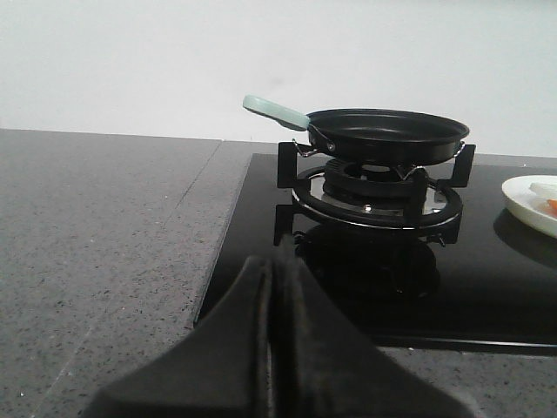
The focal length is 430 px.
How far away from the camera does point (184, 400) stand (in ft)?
0.18

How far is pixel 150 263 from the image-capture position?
1.073 ft

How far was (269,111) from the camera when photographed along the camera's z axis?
356 millimetres

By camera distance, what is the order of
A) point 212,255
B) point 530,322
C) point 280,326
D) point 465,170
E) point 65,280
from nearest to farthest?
point 280,326
point 530,322
point 65,280
point 212,255
point 465,170

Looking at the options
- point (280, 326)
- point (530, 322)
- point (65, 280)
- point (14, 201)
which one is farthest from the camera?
point (14, 201)

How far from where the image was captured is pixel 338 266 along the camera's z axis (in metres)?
0.33

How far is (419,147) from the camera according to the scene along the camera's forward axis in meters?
0.37

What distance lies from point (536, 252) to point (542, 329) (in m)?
0.12

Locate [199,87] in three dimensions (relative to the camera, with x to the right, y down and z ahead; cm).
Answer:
(-13.0, -16.7, 69.9)

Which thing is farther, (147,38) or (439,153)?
(147,38)

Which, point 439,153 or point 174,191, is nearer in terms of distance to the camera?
point 439,153

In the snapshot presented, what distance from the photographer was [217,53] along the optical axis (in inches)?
26.73

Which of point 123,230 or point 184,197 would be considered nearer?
point 123,230

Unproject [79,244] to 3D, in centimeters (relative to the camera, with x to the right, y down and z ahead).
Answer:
(-16.4, 4.5, 35.3)

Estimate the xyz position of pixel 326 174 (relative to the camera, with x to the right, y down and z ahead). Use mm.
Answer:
(50, -16, 449)

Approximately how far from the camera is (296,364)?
0.242 feet

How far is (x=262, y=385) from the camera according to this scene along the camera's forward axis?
0.225 feet

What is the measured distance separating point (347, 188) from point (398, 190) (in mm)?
48

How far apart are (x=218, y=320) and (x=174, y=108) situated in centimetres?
66.9

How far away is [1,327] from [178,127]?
50.9 centimetres

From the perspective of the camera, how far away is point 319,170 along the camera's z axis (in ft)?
1.64

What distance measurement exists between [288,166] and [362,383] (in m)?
0.39

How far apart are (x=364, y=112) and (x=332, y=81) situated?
0.20 metres
